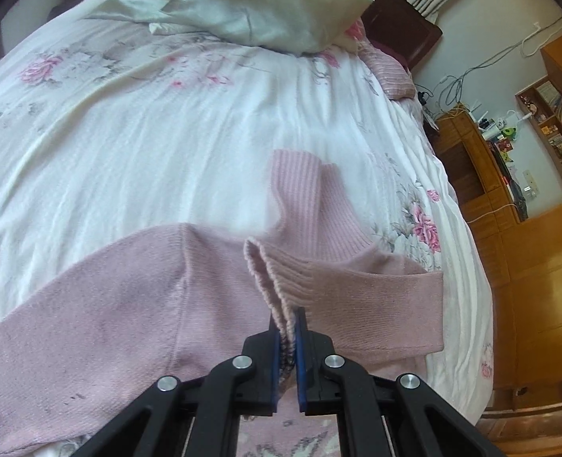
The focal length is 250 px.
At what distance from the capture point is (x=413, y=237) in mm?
432

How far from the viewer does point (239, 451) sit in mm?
173

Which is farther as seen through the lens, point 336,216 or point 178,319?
point 336,216

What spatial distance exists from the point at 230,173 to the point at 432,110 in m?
2.19

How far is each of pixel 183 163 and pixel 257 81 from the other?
0.24 meters

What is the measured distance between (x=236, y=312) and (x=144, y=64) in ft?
1.38

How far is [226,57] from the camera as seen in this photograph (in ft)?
1.29

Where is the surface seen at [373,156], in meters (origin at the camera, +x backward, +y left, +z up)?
(-0.461, -0.187, 0.150)

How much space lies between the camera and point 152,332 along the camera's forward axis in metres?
0.18

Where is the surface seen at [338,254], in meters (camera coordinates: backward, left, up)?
(-0.308, -0.075, -0.034)

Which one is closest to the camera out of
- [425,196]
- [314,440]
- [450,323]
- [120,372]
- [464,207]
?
[120,372]

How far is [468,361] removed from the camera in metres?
0.42

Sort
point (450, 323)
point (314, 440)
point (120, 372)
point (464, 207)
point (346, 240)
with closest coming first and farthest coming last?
1. point (120, 372)
2. point (314, 440)
3. point (346, 240)
4. point (450, 323)
5. point (464, 207)

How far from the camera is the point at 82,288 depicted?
166mm

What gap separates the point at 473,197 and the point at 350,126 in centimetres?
176.3

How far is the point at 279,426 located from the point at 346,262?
21.9cm

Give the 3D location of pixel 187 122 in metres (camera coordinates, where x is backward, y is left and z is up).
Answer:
(-0.298, 0.129, 0.149)

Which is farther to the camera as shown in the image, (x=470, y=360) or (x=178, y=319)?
(x=470, y=360)

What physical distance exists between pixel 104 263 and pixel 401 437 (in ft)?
0.81

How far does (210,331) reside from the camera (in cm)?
20.7

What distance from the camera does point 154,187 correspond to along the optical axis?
249mm

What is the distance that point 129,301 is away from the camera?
0.18 m
